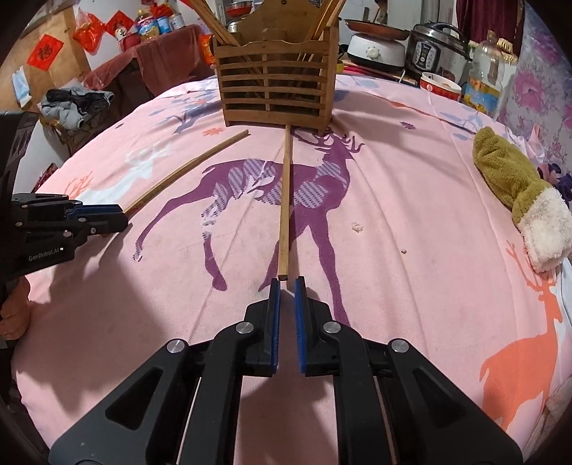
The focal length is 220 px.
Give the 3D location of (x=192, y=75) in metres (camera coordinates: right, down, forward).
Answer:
(-0.882, -1.436, 1.549)

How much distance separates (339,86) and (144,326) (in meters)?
0.49

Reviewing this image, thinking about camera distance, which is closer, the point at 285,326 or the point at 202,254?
the point at 285,326

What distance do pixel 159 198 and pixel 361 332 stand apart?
19.8 cm

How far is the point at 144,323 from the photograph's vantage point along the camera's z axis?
110 mm

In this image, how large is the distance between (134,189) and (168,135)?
0.399 feet

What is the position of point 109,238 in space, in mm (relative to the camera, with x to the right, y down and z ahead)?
(-163, 8, 155)

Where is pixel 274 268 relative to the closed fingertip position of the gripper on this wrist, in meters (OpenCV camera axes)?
(-0.009, -0.012, 0.006)

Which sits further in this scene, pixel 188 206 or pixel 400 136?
pixel 400 136

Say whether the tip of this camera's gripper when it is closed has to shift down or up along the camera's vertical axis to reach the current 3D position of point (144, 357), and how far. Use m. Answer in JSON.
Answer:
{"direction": "down", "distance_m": 0.042}

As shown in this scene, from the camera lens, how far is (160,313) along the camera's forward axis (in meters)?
0.12

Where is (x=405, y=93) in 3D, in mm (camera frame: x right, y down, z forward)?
(256, -291, 356)

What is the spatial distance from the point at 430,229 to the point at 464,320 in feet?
0.25

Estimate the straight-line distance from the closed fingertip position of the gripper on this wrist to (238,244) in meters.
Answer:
0.05

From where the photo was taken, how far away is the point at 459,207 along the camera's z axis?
15.9cm

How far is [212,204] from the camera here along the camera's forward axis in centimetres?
17.3

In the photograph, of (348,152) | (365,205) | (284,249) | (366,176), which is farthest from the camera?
(348,152)

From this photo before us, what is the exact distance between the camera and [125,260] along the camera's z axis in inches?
5.51

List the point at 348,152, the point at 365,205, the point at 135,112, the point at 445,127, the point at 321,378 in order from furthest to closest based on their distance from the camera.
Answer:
the point at 135,112, the point at 445,127, the point at 348,152, the point at 365,205, the point at 321,378

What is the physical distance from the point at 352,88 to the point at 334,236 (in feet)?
1.25

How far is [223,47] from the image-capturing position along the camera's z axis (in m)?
0.19

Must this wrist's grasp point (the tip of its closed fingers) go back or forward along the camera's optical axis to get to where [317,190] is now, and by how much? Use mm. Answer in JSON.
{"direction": "forward", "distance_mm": 47}

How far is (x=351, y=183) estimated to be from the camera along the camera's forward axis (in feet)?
0.59

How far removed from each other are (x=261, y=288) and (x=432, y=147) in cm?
27.0

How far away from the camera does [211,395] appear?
0.04 metres

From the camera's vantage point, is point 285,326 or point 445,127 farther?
point 445,127

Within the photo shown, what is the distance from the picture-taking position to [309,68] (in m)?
0.19
